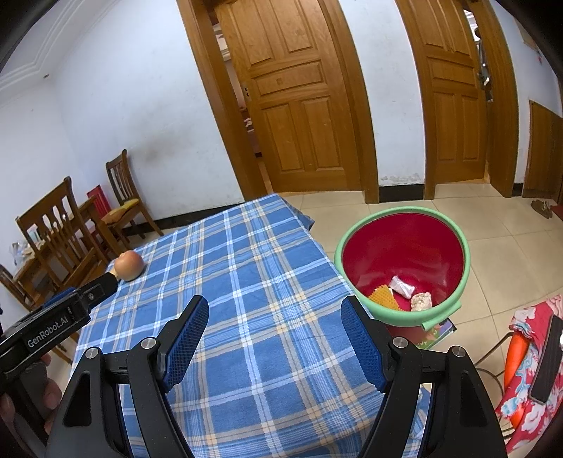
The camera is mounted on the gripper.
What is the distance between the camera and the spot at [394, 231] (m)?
0.416 m
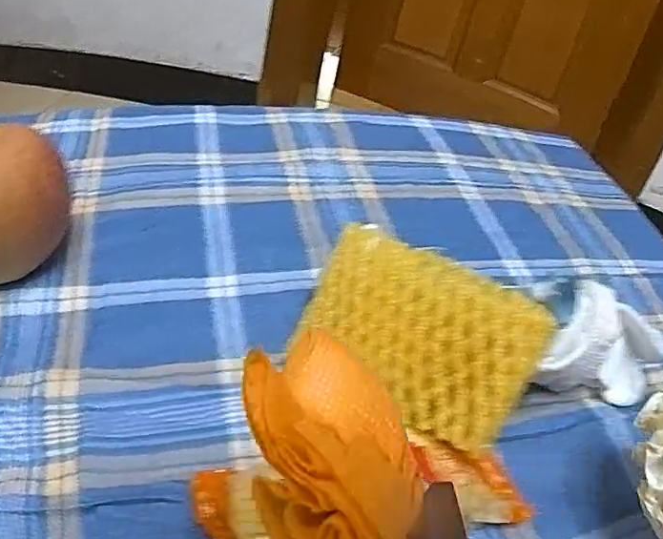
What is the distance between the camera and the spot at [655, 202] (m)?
1.318 m
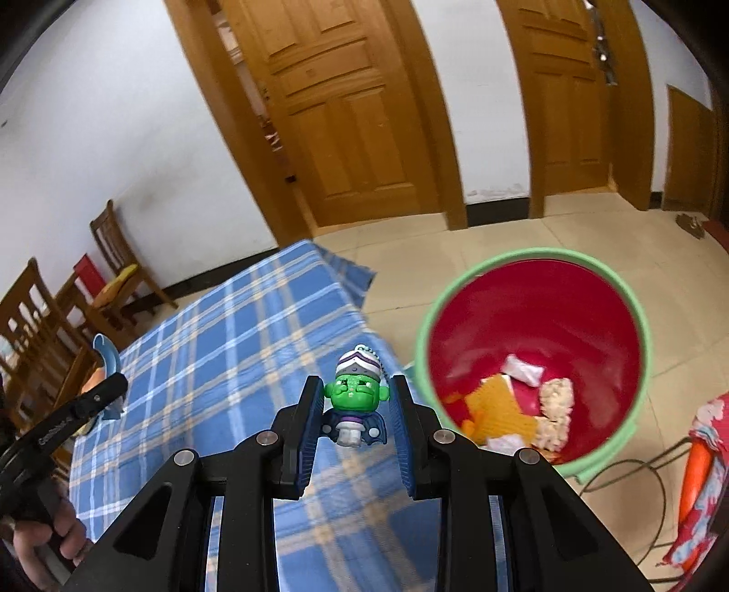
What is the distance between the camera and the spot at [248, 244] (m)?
1.463 m
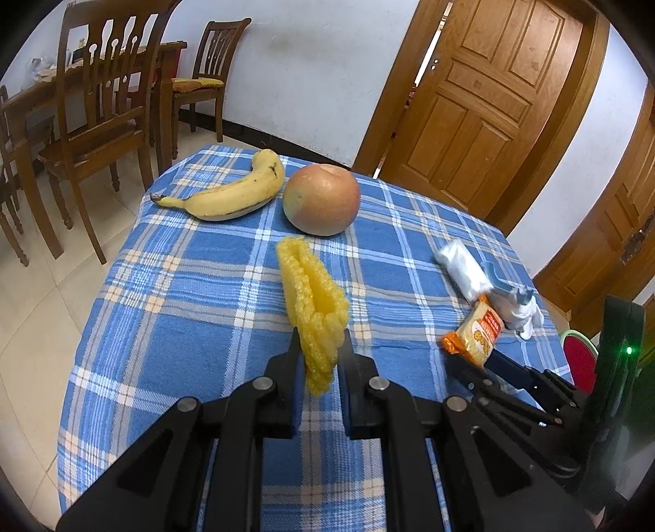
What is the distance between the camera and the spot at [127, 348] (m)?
0.117 m
